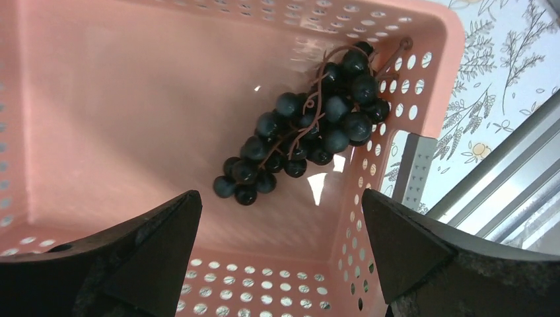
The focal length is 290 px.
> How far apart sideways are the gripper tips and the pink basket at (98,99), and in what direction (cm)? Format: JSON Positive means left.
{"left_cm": 14.3}
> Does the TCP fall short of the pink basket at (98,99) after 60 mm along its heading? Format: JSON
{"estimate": true}
